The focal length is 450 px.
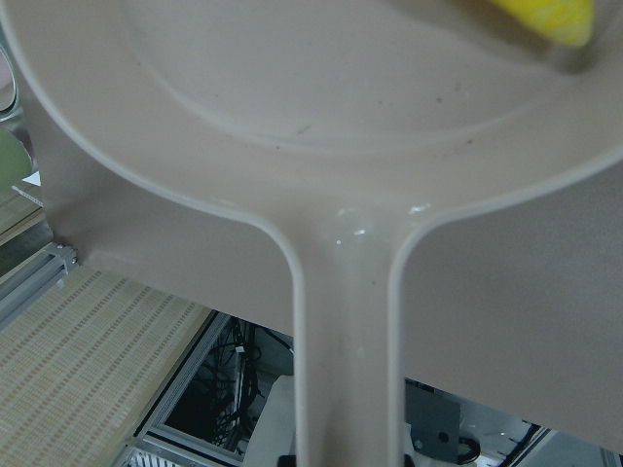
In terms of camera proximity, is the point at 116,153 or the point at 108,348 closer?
the point at 116,153

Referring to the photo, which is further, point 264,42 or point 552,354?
point 552,354

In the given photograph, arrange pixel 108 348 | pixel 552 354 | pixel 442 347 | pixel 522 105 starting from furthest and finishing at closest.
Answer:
pixel 108 348 → pixel 442 347 → pixel 552 354 → pixel 522 105

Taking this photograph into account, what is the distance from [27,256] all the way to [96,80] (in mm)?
492

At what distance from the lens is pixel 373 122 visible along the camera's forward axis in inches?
6.56

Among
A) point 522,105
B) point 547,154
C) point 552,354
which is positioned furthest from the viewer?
point 552,354

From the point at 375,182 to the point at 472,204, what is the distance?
1.40 inches

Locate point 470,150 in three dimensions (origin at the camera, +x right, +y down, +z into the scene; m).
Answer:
(0.053, -0.029, 0.152)

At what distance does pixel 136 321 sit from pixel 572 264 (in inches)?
40.62

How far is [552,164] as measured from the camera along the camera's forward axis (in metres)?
0.122

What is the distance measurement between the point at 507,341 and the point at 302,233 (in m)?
0.402

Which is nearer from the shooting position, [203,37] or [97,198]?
[203,37]

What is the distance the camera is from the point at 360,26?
16.7 centimetres

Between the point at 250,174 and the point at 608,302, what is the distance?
38.9cm

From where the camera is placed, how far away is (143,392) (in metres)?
1.052

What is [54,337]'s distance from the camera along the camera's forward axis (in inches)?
40.47

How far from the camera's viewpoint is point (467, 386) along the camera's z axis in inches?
20.44

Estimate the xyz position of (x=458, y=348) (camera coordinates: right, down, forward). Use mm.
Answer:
(158, 122, 491)

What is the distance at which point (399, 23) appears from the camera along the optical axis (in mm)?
167

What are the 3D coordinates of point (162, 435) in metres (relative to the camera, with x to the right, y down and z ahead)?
(-0.333, 0.444, 1.006)

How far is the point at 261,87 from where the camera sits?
169 millimetres

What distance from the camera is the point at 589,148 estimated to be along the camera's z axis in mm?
118

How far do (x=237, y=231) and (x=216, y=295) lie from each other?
112 millimetres
